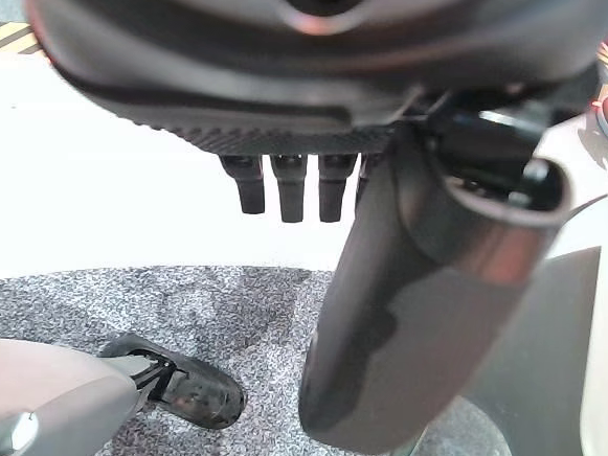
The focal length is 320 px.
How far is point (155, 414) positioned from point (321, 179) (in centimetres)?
40.7

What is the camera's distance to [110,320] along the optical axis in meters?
0.427

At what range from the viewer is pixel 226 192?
51.3cm

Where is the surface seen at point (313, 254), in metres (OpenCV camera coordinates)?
(0.016, 0.044, 0.508)

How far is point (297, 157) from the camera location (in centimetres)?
13.7

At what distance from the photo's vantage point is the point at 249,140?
0.091 m

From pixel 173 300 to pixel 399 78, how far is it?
46.0 centimetres

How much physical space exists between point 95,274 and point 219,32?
489 mm

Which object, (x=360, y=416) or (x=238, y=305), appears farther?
(x=238, y=305)

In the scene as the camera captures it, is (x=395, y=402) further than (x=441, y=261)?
Yes

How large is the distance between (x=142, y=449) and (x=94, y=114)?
1.600 ft

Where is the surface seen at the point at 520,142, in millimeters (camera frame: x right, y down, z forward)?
(33, -13, 47)

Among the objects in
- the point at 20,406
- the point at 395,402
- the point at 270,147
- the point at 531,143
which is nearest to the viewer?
the point at 531,143

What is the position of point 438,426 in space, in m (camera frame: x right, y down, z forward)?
(0.206, 0.303, 0.470)

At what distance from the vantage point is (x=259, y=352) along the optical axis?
444 millimetres

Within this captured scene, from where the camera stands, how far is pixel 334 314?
0.070 m

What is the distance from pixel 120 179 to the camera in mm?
488

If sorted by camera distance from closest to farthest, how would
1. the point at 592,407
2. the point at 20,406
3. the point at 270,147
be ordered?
1. the point at 270,147
2. the point at 592,407
3. the point at 20,406

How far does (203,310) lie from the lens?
44.9 cm

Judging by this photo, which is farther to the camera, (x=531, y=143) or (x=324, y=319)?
(x=324, y=319)

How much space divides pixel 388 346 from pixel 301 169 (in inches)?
4.09

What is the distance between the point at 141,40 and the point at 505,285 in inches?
2.60

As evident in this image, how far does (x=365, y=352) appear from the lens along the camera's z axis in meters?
0.065
